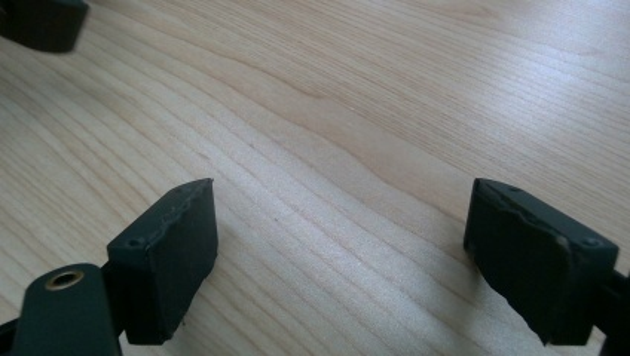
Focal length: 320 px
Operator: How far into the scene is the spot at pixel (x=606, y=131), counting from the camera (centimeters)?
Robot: I'd estimate 12.3cm.
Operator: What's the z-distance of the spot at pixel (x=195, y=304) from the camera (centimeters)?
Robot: The spot at pixel (x=195, y=304) sits about 9.4cm away.
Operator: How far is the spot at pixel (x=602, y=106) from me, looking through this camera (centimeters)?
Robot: I'd say 12.9cm.
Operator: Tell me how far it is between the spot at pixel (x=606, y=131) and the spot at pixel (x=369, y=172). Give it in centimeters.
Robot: Around 9.4cm, point to point.
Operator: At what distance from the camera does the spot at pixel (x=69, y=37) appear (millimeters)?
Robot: About 115mm.
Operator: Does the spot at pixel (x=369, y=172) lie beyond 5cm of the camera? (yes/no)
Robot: yes
